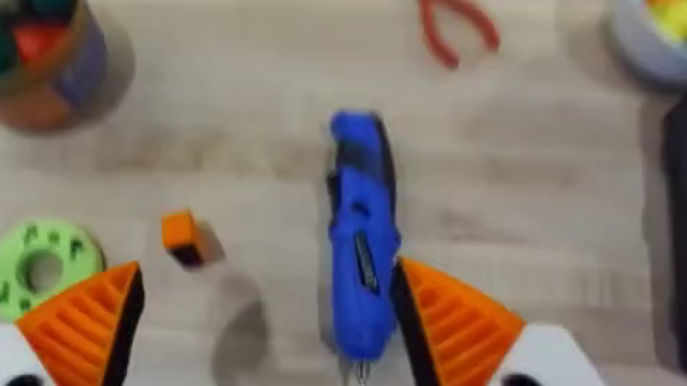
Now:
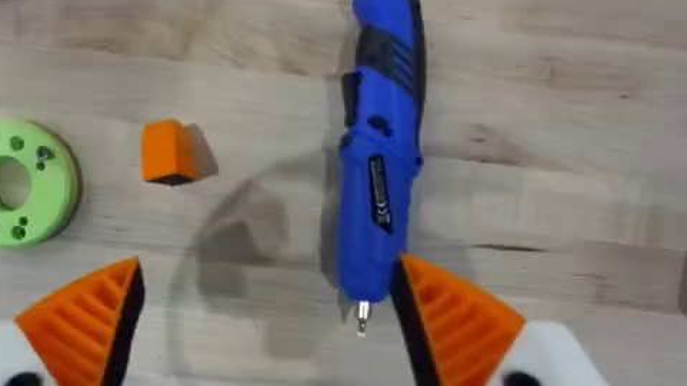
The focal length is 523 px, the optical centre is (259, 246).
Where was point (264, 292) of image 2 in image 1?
[270, 365]
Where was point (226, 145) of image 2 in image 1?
[232, 236]
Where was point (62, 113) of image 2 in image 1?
[94, 216]
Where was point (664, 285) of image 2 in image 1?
[639, 344]
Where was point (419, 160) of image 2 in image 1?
[397, 239]
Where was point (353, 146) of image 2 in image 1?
[339, 226]
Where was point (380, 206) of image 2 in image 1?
[367, 274]
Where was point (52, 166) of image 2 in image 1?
[82, 254]
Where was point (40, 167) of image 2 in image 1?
[72, 255]
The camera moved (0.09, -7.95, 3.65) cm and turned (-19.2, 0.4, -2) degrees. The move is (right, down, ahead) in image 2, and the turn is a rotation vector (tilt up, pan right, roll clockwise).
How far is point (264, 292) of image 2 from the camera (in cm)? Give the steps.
In image 1: (270, 365)
Lens distortion: small
Without the rotation = (270, 365) rotated by (19.2, -0.4, 2) degrees = (265, 188)
Disparity in y = 188 − 292 = -104 px
Pixels from centre = 188 − 246 = -58 px
Depth = (focal length × move down − pixels from centre × move ahead) ÷ disparity = (523 × (-7.95) − (-58) × 3.65) ÷ (-104) = (-4157.85 − (-211.7)) ÷ (-104) = -3946.15 ÷ (-104) = 37.9 cm
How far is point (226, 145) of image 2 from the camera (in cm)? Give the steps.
In image 1: (232, 236)
Lens distortion: small
Without the rotation = (232, 236) rotated by (19.2, -0.4, 2) degrees = (230, 51)
Disparity in y = 51 − 145 = -94 px
Pixels from centre = 51 − 246 = -195 px
Depth = (focal length × move down − pixels from centre × move ahead) ÷ disparity = (523 × (-7.95) − (-195) × 3.65) ÷ (-94) = (-4157.85 − (-711.75)) ÷ (-94) = -3446.1 ÷ (-94) = 36.7 cm
